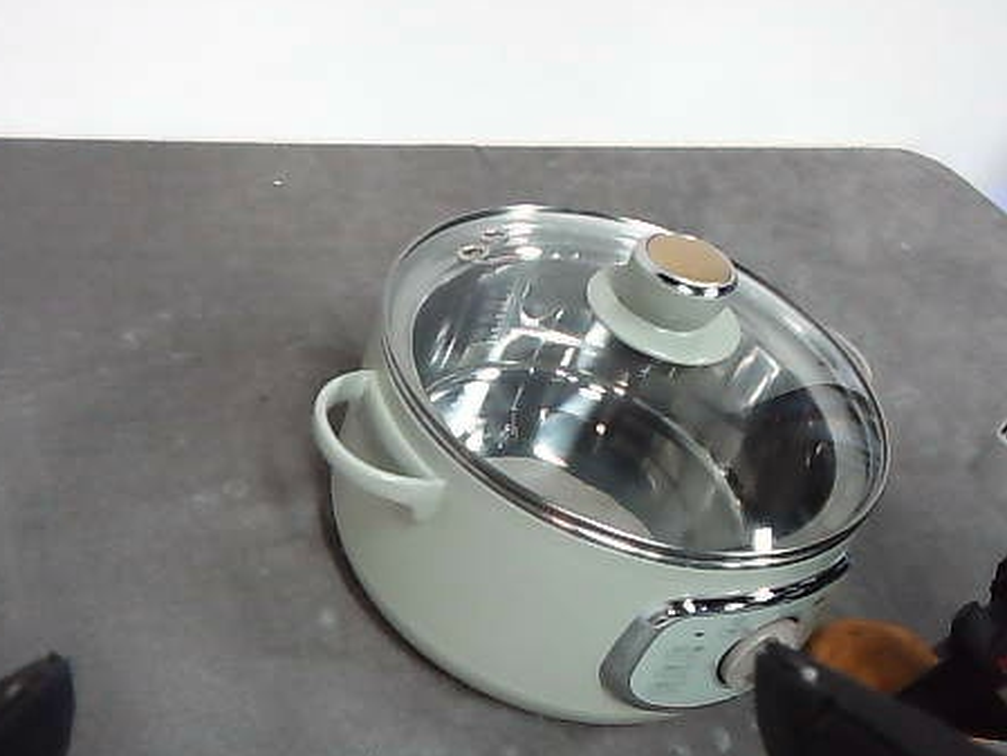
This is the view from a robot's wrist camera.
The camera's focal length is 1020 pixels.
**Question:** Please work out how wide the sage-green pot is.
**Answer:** 0.215m, roughly.

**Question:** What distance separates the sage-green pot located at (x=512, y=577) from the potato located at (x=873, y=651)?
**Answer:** Estimated: 0.214m.

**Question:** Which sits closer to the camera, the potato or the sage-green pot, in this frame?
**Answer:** The sage-green pot is closer.

